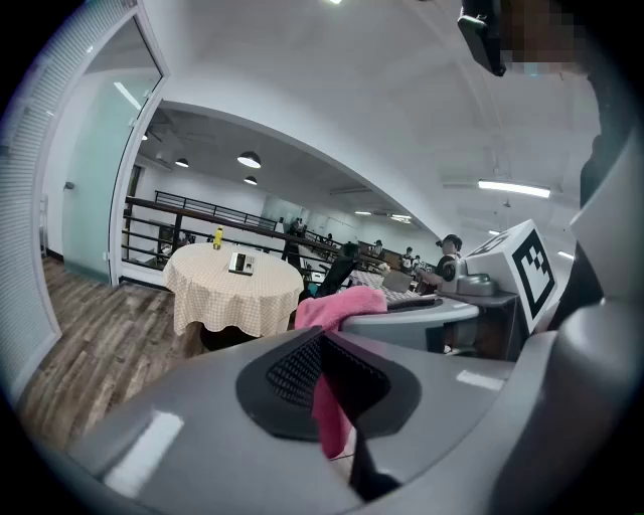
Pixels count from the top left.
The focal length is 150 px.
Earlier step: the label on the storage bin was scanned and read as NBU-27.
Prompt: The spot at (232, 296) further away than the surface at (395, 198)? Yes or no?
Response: No.

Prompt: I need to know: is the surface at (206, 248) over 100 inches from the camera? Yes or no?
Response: No.

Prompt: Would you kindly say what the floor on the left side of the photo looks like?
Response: Wood-look planks

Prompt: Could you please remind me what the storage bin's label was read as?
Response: The storage bin's label was read as NBU-27.

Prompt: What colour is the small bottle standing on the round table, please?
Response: Yellow

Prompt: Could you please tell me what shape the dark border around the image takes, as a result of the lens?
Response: Rounded, like a fisheye view

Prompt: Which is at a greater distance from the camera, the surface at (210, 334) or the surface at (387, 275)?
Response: surface at (387, 275)

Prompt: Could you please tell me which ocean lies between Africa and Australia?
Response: The Indian Ocean lies between Africa and Australia.

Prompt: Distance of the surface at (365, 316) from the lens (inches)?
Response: 4.7

